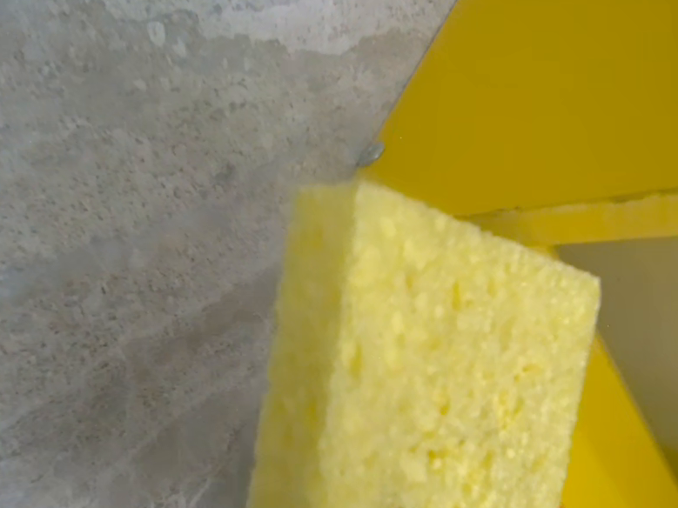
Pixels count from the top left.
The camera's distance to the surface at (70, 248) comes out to 149 mm.
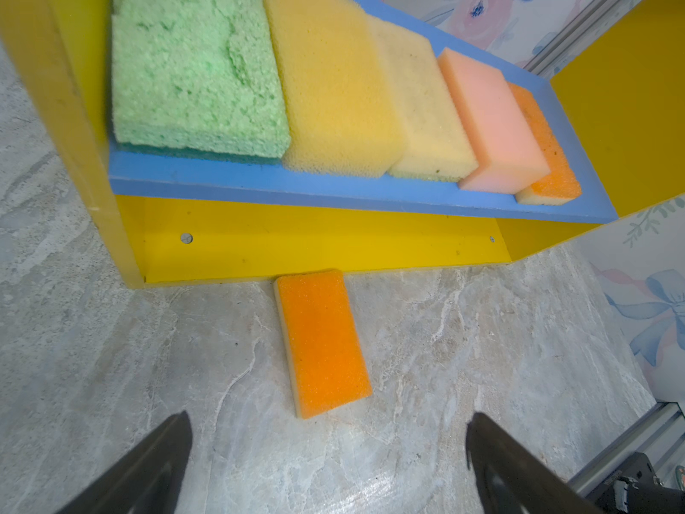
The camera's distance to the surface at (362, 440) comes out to 264 mm.
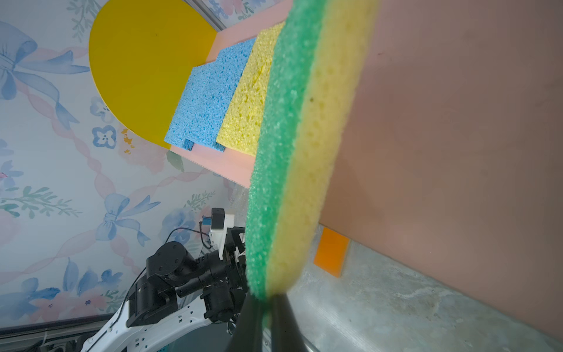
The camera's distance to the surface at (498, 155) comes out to 82 mm.
